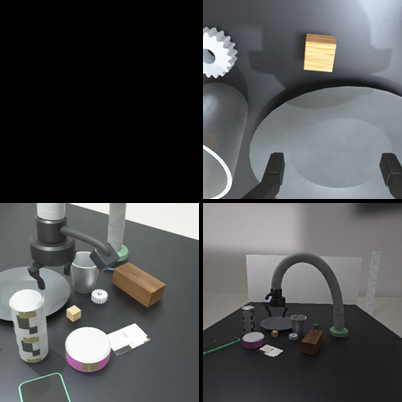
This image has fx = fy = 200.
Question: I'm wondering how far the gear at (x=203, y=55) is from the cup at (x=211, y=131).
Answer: approximately 7.0 centimetres

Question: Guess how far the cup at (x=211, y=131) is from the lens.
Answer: approximately 14.0 centimetres

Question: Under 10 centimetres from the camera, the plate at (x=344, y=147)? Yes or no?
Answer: no

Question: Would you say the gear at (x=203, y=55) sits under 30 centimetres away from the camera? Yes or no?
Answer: yes

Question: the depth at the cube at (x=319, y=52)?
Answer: approximately 15.2 centimetres

